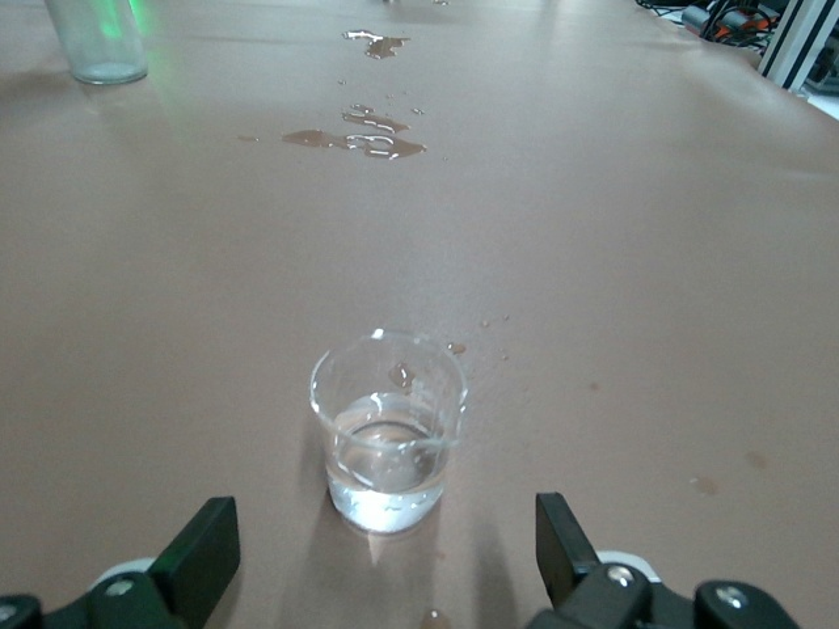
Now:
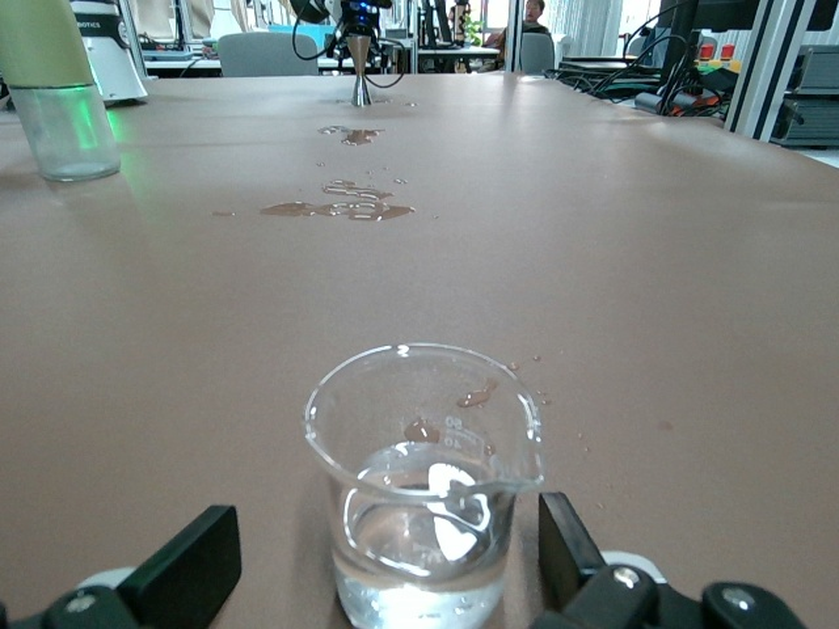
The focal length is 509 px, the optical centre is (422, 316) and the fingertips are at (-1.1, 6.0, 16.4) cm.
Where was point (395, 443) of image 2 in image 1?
[375, 392]
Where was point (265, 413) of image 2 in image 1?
[279, 348]
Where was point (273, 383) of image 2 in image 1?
[287, 322]
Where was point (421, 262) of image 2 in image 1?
[424, 210]
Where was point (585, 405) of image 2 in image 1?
[534, 363]
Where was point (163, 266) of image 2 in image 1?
[194, 195]
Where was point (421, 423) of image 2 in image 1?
[402, 365]
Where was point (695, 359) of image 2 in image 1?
[641, 330]
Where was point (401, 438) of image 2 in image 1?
[383, 383]
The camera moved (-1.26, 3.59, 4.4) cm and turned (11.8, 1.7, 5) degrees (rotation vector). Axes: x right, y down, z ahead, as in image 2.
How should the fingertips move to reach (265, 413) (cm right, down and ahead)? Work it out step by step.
In image 1: (279, 348)
Lens distortion: small
Without the rotation = (279, 348) rotated by (-11.8, -1.7, -5) degrees = (265, 471)
Disparity in y = 471 - 413 = 58 px
Pixels from centre = 471 - 316 = 155 px
Depth = (focal length * move down - pixels from centre * move ahead) / disparity = (509 * 3.59 - 155 * 4.4) / 58 = (1827.31 - 682) / 58 = 1145.31 / 58 = 19.7 cm
Right of the camera = (x - centre x) * depth / focal length = (265 - 422) * 19.7 / 509 = -6.1 cm
Down from the camera = (y - centre y) * depth / focal length = (413 - 316) * 19.7 / 509 = 3.8 cm
Offset = (right, down, depth) - fingertips = (-6.1, 3.8, 19.7) - (-1.1, 6.0, 16.4) = (-5.0, -2.2, 3.3) cm
If I closed now, would that point be between the fingertips? no
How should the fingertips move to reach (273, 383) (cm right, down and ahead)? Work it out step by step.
In image 1: (287, 322)
Lens distortion: small
Without the rotation = (287, 322) rotated by (-11.8, -1.7, -5) degrees = (273, 442)
Disparity in y = 442 - 383 = 59 px
Pixels from centre = 442 - 316 = 126 px
Depth = (focal length * move down - pixels from centre * move ahead) / disparity = (509 * 3.59 - 126 * 4.4) / 59 = (1827.31 - 554.4) / 59 = 1272.91 / 59 = 21.6 cm
Right of the camera = (x - centre x) * depth / focal length = (273 - 422) * 21.6 / 509 = -6.3 cm
Down from the camera = (y - centre y) * depth / focal length = (383 - 316) * 21.6 / 509 = 2.8 cm
Offset = (right, down, depth) - fingertips = (-6.3, 2.8, 21.6) - (-1.1, 6.0, 16.4) = (-5.2, -3.2, 5.2) cm
If I closed now, would that point be between the fingertips? no
